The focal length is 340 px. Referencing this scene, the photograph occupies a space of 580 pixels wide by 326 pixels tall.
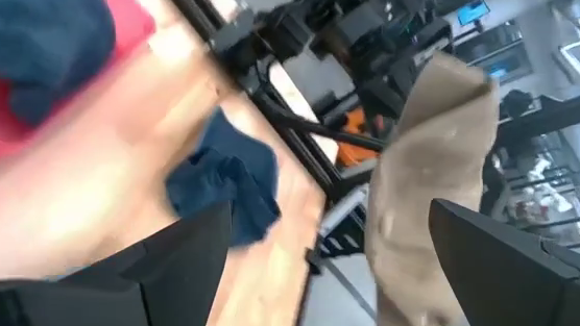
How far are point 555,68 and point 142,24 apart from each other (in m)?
5.23

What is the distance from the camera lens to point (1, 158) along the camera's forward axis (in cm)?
33.4

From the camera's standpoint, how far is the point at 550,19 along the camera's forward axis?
4009 millimetres

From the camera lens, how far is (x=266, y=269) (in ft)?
1.87

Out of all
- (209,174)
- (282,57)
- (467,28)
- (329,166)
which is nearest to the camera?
(209,174)

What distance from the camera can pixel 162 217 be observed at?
0.45 metres

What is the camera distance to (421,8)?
0.40m

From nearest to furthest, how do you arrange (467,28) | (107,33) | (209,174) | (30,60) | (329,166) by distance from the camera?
(30,60)
(107,33)
(209,174)
(329,166)
(467,28)

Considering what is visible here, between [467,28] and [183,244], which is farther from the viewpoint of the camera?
[467,28]

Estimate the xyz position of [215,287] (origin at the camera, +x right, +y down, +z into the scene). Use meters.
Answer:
(-0.021, 0.035, 0.094)

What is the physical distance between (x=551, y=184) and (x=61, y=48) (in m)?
5.09

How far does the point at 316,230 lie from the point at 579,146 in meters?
4.70

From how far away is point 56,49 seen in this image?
1.066 feet

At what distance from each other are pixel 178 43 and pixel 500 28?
4.93 meters

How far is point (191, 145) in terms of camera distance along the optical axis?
52.6 centimetres

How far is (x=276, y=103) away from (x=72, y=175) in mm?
429

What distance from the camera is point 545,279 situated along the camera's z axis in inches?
2.41

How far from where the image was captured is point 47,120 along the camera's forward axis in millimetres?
361

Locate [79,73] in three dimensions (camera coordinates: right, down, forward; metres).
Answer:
(-0.224, -0.096, 0.363)

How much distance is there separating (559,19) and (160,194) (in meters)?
5.29

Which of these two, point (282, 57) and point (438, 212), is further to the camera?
point (282, 57)

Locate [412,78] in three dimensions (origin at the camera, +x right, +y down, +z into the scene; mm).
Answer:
(135, -93, 363)

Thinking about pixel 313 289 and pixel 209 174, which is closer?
pixel 209 174
